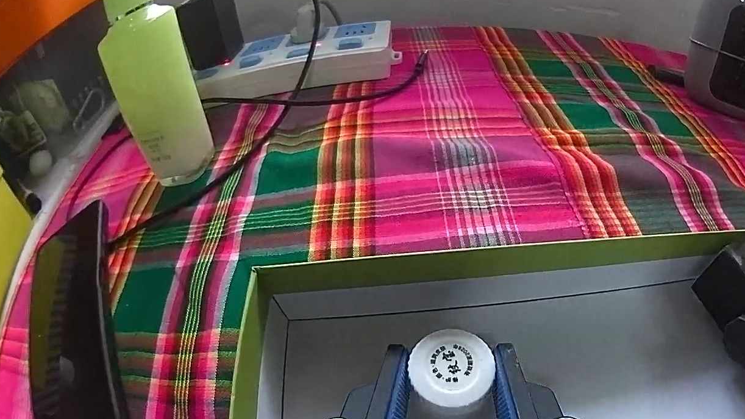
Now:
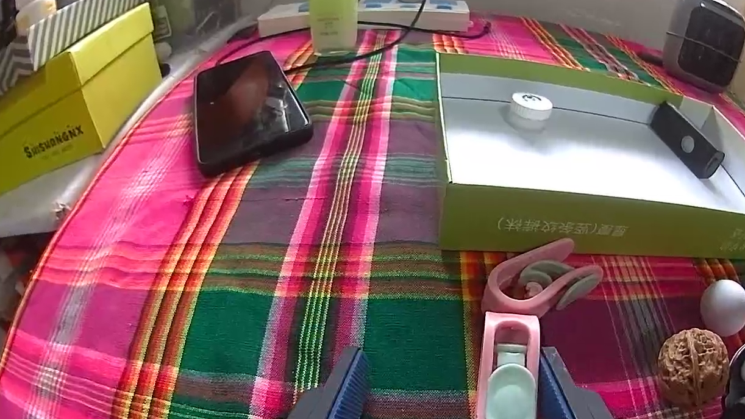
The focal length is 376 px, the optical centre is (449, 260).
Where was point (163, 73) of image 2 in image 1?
[33, 212]
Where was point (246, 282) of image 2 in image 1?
out of view
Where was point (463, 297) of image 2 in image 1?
out of view
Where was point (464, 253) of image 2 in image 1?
out of view
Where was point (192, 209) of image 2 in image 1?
out of view
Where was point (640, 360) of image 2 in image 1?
out of view
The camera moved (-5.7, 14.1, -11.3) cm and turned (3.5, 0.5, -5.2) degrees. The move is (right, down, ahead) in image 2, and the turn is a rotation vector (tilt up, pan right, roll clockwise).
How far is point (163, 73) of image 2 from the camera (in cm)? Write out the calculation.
In image 1: (33, 212)
Lens distortion: too large to triangulate
Depth by eye ≈ 29.1 cm
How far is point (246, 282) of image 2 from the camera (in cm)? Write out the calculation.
In image 1: out of view, so can't triangulate
Depth by eye ≈ 14.1 cm
